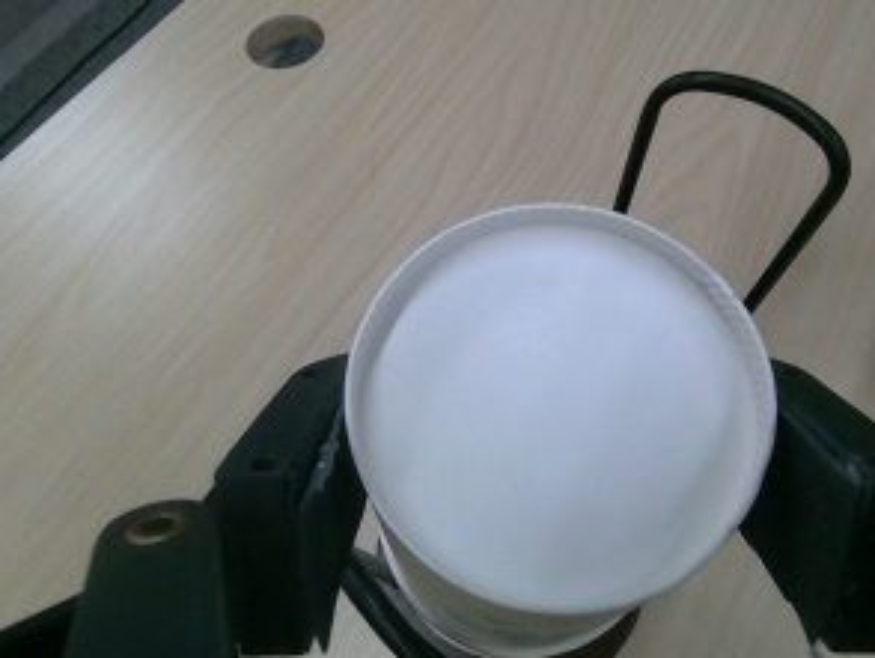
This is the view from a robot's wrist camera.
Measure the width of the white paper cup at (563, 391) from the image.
Around 5.4 cm.

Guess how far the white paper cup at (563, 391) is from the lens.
Around 8.0 cm.

